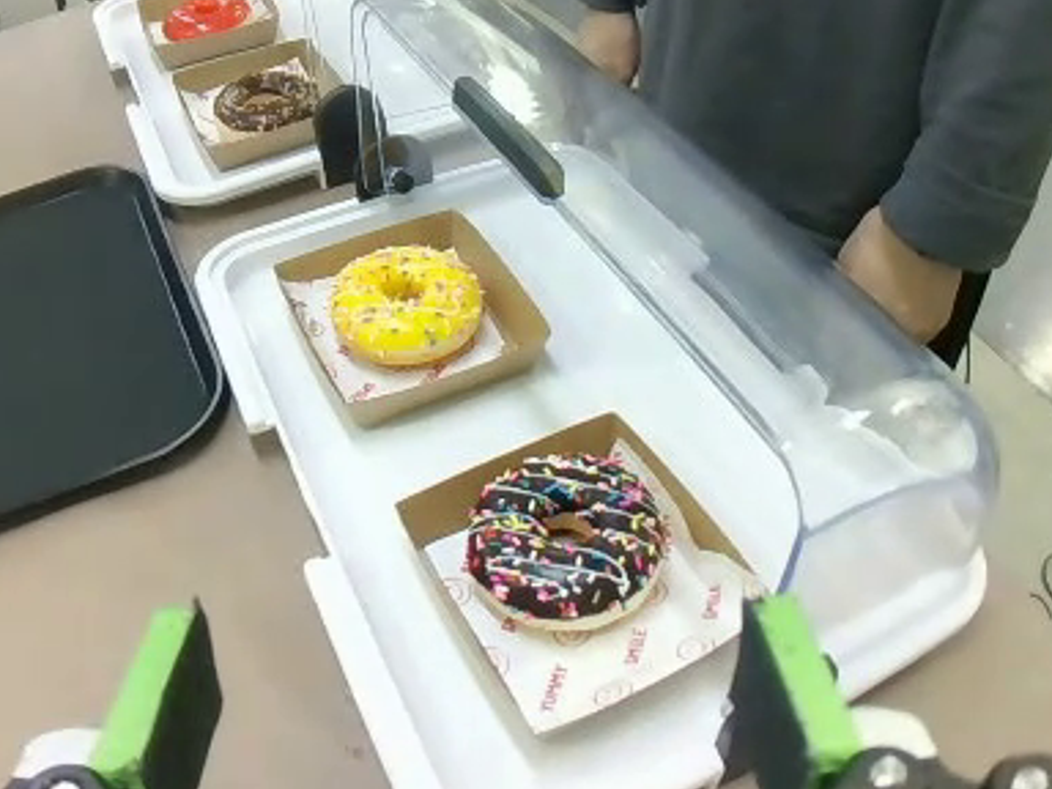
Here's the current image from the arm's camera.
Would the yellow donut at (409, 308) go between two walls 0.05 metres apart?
No

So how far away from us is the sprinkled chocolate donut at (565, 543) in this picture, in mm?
Roughly 444 millimetres from the viewpoint.

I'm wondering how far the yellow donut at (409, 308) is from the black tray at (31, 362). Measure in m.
Close to 0.262 metres.

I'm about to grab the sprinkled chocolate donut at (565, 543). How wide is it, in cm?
Approximately 9.3 centimetres.

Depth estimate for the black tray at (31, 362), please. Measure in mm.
I'd say 625 millimetres.

